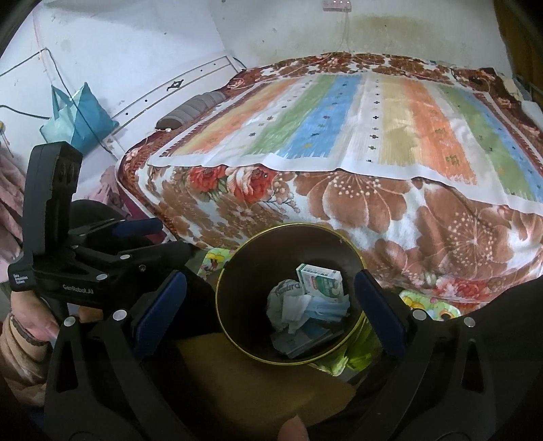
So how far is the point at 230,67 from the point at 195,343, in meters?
I'd say 1.771 m.
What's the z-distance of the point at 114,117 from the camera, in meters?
0.817 m, roughly.
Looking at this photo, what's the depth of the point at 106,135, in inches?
I'd estimate 30.7 in.
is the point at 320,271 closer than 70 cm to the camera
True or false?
true
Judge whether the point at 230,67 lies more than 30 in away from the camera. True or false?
true
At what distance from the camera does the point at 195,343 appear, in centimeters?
Estimated at 30.2 cm.
